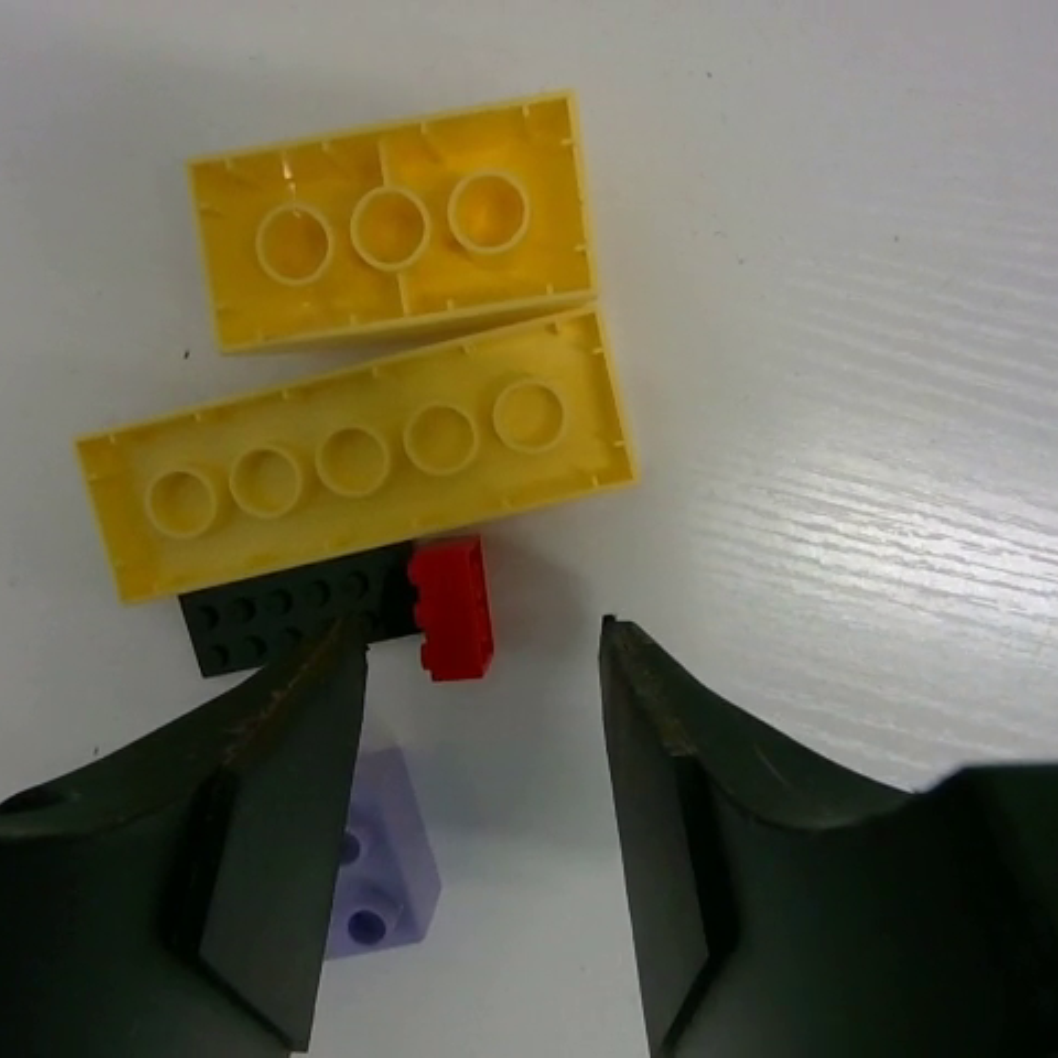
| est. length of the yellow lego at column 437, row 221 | 0.061 m |
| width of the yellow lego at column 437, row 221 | 0.033 m |
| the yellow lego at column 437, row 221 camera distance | 0.139 m |
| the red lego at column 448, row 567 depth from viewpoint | 0.153 m |
